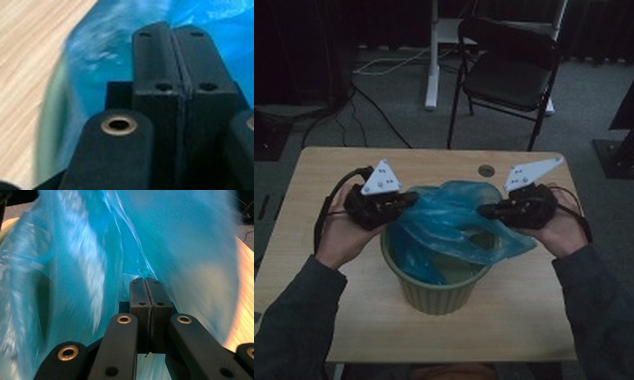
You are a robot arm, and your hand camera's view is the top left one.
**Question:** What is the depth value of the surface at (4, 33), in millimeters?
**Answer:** approx. 464 millimeters

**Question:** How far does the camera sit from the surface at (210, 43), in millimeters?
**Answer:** approx. 100 millimeters

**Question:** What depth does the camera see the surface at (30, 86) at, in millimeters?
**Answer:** approx. 420 millimeters

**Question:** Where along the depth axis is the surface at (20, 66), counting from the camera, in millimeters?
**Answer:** approx. 435 millimeters

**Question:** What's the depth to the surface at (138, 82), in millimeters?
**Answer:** approx. 85 millimeters

